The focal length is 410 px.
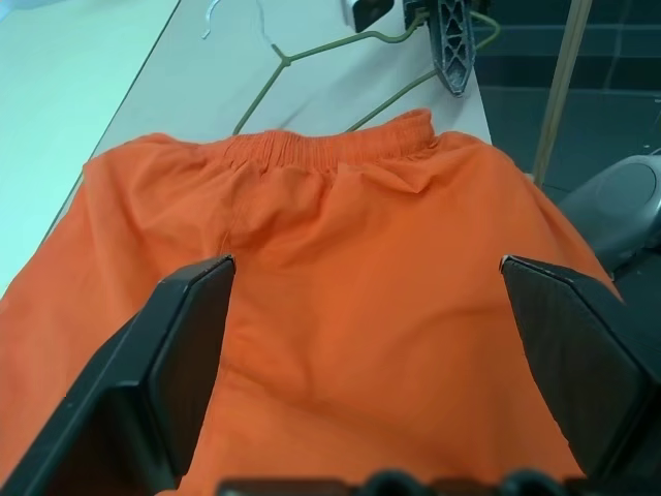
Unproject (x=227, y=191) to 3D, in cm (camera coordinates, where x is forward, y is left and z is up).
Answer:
(25.5, 6.3, 3.6)

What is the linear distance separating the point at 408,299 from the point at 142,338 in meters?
0.168

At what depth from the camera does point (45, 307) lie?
0.275 meters

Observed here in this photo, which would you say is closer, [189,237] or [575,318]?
[575,318]

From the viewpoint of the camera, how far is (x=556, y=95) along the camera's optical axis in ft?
2.403

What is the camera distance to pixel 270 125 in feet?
1.200

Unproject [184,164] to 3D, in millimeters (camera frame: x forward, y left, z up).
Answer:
(286, 101, 59)

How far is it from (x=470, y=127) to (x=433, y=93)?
5.2cm

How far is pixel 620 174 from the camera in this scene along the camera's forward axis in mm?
378

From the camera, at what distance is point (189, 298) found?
75 millimetres

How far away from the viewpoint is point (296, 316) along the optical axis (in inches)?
8.92

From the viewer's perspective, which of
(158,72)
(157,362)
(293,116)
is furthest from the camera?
(158,72)

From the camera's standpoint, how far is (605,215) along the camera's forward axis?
38.0 centimetres

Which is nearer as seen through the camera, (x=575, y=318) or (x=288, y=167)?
(x=575, y=318)

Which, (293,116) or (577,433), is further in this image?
(293,116)

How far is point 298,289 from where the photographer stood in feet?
0.774

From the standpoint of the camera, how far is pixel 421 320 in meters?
0.209

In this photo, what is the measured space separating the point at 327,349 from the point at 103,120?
39.2cm

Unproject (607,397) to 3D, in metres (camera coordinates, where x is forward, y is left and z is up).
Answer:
(0.067, -0.046, -0.025)

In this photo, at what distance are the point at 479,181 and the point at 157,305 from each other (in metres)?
0.201

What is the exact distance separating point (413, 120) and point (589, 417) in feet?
0.760

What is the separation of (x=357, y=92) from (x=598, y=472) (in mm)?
342

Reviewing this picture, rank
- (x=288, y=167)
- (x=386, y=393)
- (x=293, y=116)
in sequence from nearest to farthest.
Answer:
(x=386, y=393), (x=288, y=167), (x=293, y=116)
